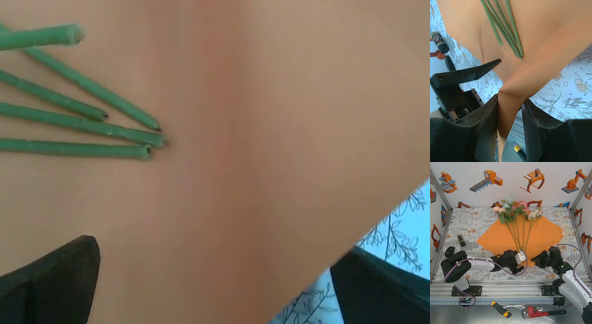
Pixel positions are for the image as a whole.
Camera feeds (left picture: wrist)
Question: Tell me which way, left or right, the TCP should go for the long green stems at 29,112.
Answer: left

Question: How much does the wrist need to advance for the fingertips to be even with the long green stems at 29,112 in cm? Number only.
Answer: 4.9

